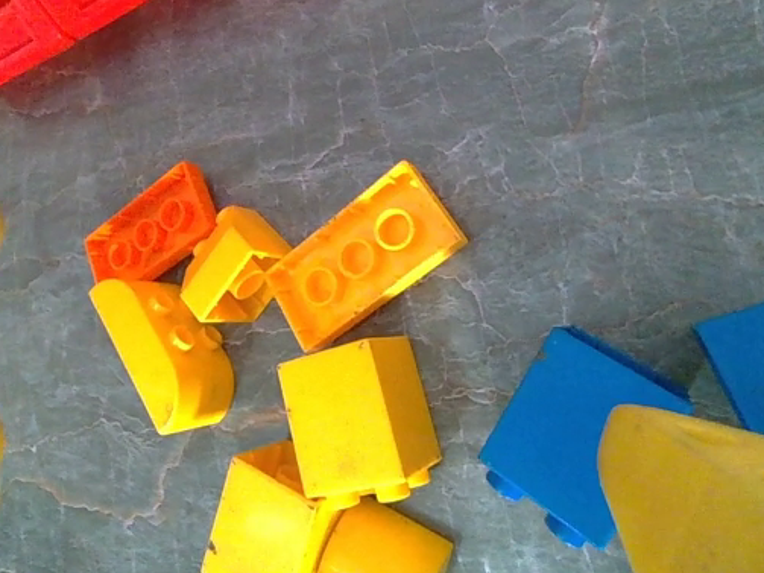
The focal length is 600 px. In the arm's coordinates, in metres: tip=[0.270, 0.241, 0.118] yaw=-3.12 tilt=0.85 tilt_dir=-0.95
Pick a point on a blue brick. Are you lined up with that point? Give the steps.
Blue brick: pixel (539, 452)
Spot straight below the gripper: (487, 387)
Gap right in the image ≈ 0.021 m
Gap up in the image ≈ -0.011 m
Image right, in the arm's axes = (cos(yaw), sin(yaw)) = (cos(-3.12), sin(-3.12)) = (-1.000, -0.022)
Image up, in the arm's axes = (-sin(yaw), cos(yaw)) = (0.022, -1.000)
Move = gap right × image right + gap up × image up = 0.021 × (-1.000, -0.022) + (-0.011) × (0.022, -1.000) = (-0.021, 0.011) m
New position = tip + move = (0.270, 0.241) + (-0.021, 0.011) = (0.249, 0.252) m
Length of the move = √((-0.021)² + 0.011²) = 0.024 m
Lined up (within 0.02 m)? 0.024 ≥ 0.02, so no
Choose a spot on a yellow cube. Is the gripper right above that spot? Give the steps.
Yellow cube: pixel (363, 436)
Spot straight below the gripper: (487, 387)
Gap right in the image ≈ -0.025 m
Gap up in the image ≈ -0.011 m
Image right, in the arm's axes = (cos(yaw), sin(yaw)) = (cos(-3.12), sin(-3.12)) = (-1.000, -0.022)
Image up, in the arm's axes = (-sin(yaw), cos(yaw)) = (0.022, -1.000)
Move = gap right × image right + gap up × image up = -0.025 × (-1.000, -0.022) + (-0.011) × (0.022, -1.000) = (0.025, 0.012) m
New position = tip + move = (0.270, 0.241) + (0.025, 0.012) = (0.295, 0.253) m
Length of the move = √(0.025² + 0.012²) = 0.028 m
Lined up (within 0.02 m)? 0.028 ≥ 0.02, so no
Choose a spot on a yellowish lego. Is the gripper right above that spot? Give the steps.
Yellowish lego: pixel (175, 359)
Spot straight below the gripper: (487, 387)
Gap right in the image ≈ -0.097 m
Gap up in the image ≈ 0.008 m
Image right, in the arm's axes = (cos(yaw), sin(yaw)) = (cos(-3.12), sin(-3.12)) = (-1.000, -0.022)
Image up, in the arm's axes = (-sin(yaw), cos(yaw)) = (0.022, -1.000)
Move = gap right × image right + gap up × image up = -0.097 × (-1.000, -0.022) + 0.008 × (0.022, -1.000) = (0.097, -0.006) m
New position = tip + move = (0.270, 0.241) + (0.097, -0.006) = (0.367, 0.235) m
Length of the move = √(0.097² + (-0.006)²) = 0.097 m
Lined up (within 0.02 m)? 0.097 ≥ 0.02, so no
